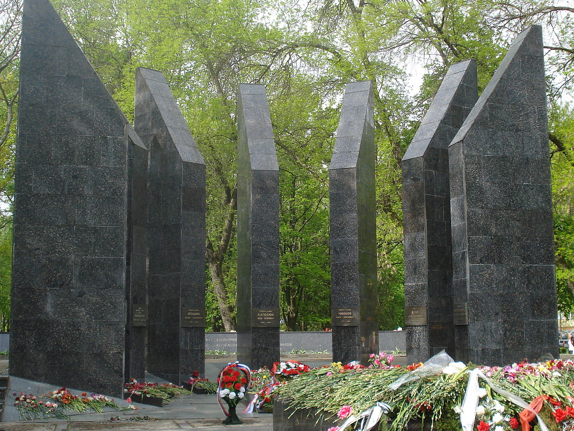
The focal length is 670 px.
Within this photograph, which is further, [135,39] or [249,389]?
[135,39]

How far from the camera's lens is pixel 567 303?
34654mm

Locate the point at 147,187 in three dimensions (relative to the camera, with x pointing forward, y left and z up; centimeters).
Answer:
(1539, 320, 64)

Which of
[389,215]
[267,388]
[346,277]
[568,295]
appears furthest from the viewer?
[568,295]

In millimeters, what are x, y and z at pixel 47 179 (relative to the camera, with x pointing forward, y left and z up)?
(11735, 4199, 638)

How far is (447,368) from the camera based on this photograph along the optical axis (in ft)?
17.1

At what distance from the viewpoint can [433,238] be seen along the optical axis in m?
13.6

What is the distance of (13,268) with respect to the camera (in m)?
11.3

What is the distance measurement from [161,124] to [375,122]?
1123 cm

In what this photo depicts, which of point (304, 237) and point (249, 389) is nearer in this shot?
point (249, 389)

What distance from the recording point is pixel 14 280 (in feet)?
37.0

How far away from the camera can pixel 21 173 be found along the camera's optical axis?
11.7m

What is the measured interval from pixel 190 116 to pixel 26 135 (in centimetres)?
1484

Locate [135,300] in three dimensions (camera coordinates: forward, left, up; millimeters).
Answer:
(13183, 2983, -1664)

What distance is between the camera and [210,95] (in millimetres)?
28474

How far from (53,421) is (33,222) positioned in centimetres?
341

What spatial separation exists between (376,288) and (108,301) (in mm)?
5979

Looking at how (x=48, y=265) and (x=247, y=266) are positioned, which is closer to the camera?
(x=48, y=265)

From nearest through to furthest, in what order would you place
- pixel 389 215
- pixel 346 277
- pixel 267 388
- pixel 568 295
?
pixel 267 388 → pixel 346 277 → pixel 389 215 → pixel 568 295

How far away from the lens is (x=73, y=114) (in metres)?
12.0

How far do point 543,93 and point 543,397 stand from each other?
918cm

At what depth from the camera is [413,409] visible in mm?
5027

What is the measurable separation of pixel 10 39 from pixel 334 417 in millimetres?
21039
